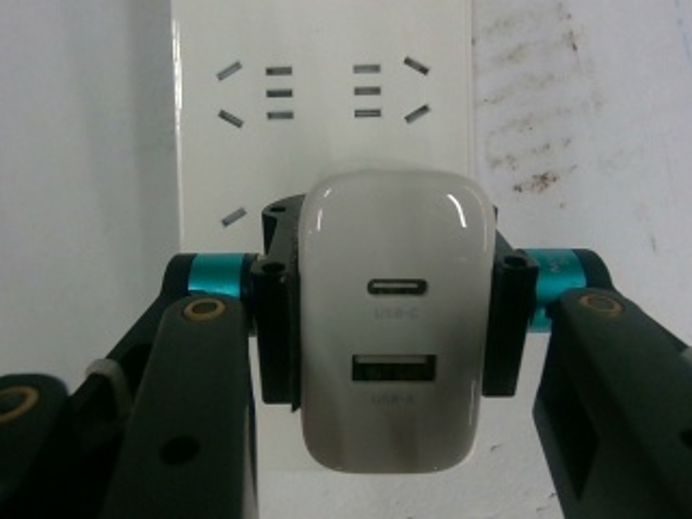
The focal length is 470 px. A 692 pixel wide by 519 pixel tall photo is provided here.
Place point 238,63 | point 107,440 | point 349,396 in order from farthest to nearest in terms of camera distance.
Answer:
point 238,63 > point 349,396 > point 107,440

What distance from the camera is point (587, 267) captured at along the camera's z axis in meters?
0.09

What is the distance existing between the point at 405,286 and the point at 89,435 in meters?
0.05

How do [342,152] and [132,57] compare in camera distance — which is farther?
[132,57]

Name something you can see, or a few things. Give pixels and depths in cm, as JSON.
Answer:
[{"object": "white charger", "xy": [390, 334], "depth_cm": 8.6}]

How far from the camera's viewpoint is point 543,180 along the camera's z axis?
16.6 cm

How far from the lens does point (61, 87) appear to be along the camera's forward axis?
16.2 centimetres

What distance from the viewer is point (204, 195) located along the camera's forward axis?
13.5 centimetres

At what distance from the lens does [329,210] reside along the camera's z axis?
0.08m

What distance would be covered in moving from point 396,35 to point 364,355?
0.10 m

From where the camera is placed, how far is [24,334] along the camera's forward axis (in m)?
0.17

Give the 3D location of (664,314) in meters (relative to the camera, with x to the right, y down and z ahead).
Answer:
(0.114, 0.020, 0.170)

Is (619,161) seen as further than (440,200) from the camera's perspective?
Yes

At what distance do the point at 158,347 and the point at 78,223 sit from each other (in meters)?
0.12

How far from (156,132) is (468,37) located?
0.11 m

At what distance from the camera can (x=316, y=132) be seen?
0.443 feet

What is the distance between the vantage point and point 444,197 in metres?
0.08

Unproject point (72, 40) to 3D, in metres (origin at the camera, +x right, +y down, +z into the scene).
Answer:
(-0.096, -0.077, 0.161)
